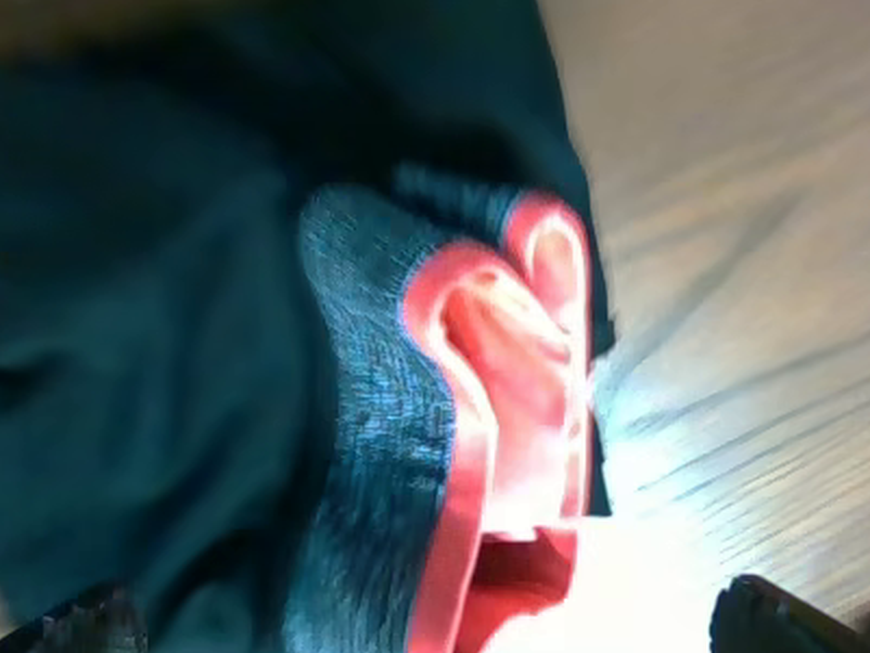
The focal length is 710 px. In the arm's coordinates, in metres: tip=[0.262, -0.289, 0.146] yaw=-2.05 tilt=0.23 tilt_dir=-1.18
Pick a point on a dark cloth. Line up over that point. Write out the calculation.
Dark cloth: pixel (133, 159)
Going straight down, the gripper lands at: (373, 400)
Gap right in the image ≈ -0.056 m
Gap up in the image ≈ 0.059 m
Image right, in the arm's axes = (cos(yaw), sin(yaw)) = (cos(-2.05), sin(-2.05)) = (-0.461, -0.887)
Image up, in the arm's axes = (-sin(yaw), cos(yaw)) = (0.887, -0.461)
Move = gap right × image right + gap up × image up = -0.056 × (-0.461, -0.887) + 0.059 × (0.887, -0.461) = (0.078, 0.022) m
Goal = tip + move = (0.262, -0.289) + (0.078, 0.022) = (0.340, -0.267) m
Distance to move = √(0.078² + 0.022²) = 0.081 m
Lined up to begin with (within 0.02 m)? 0.081 ≥ 0.02, so no
